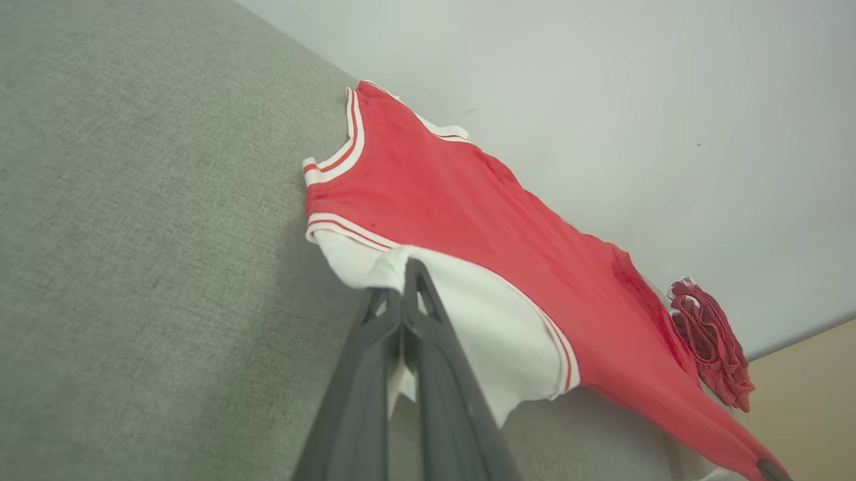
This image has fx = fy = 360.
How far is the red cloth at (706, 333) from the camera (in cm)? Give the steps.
Physical size ≈ 19.9 cm
Endpoints: (682, 281), (744, 411)
Size in the image = sqrt((744 - 682)^2 + (411 - 281)^2) = 144 px
Depth = focal length * physical size / size in the image = 360 * 19.9 / 144 = 49.7 cm
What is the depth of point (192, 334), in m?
0.147
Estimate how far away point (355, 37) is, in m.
0.536
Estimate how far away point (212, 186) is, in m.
0.188
